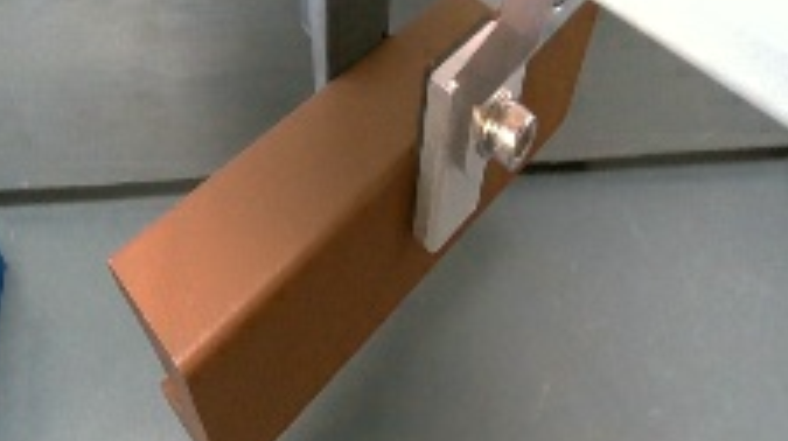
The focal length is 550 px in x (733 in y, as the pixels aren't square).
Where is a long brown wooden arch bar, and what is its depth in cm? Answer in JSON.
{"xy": [250, 292], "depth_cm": 11.7}
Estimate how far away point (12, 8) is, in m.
0.231
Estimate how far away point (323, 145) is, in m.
0.141
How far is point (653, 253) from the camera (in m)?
0.257
